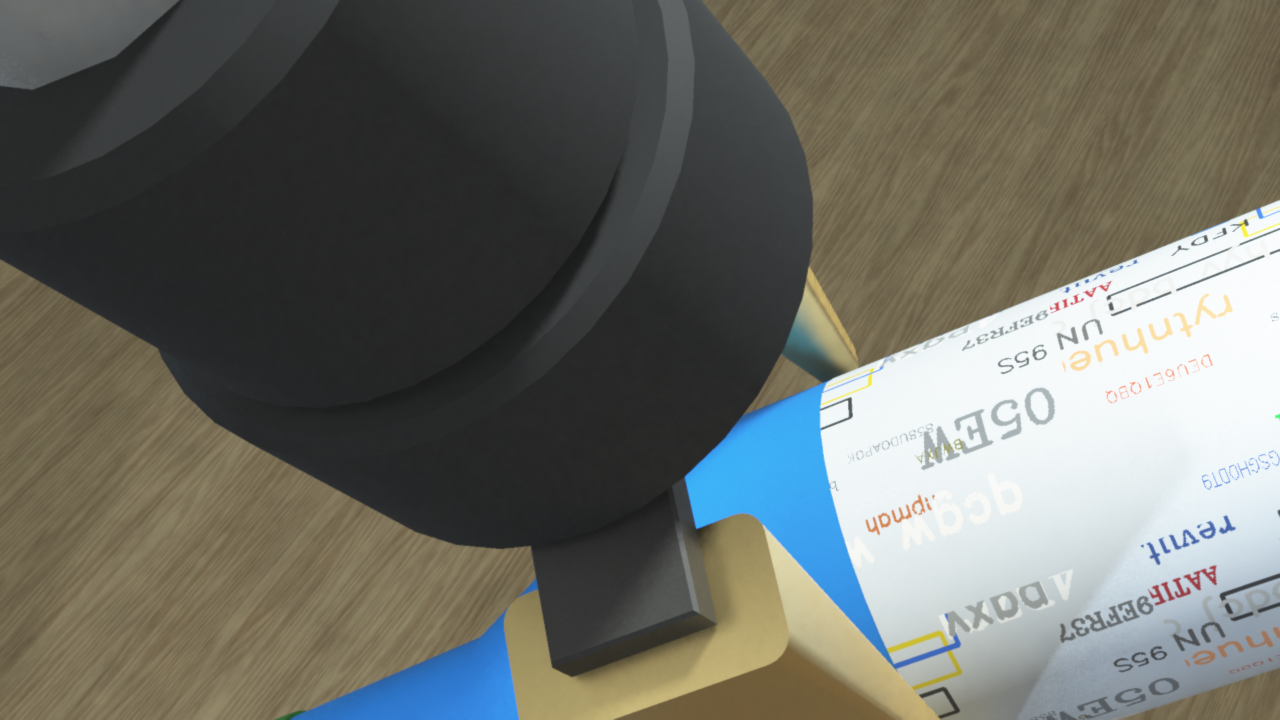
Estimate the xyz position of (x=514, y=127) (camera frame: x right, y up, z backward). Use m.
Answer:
(-0.012, 0.022, -0.184)

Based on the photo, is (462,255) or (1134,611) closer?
(462,255)

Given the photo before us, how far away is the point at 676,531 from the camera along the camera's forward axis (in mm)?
229

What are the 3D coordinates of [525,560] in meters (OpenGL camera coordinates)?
(-0.107, -0.187, -1.814)

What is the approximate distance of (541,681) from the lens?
23.6cm

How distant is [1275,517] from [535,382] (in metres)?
0.156

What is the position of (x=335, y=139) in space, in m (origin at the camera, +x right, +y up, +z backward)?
(-0.027, 0.019, -0.169)

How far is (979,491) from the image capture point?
32.3 centimetres

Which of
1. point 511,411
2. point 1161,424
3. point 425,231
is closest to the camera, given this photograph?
point 425,231

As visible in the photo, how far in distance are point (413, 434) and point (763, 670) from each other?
0.052 m

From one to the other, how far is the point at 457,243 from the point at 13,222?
4.1 centimetres

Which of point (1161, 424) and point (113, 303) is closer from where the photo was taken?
point (113, 303)

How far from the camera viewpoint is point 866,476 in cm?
33.2

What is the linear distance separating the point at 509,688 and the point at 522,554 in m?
1.456

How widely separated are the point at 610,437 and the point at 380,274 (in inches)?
1.62

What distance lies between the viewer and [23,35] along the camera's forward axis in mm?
164

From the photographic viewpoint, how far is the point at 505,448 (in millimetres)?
209

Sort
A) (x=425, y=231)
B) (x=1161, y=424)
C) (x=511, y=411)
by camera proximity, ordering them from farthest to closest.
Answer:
(x=1161, y=424), (x=511, y=411), (x=425, y=231)

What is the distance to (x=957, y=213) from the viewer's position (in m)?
2.120

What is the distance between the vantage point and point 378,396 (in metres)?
0.202

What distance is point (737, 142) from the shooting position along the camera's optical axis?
215 millimetres

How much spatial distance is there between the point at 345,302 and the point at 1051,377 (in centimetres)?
17.0

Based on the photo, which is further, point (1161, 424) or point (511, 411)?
point (1161, 424)
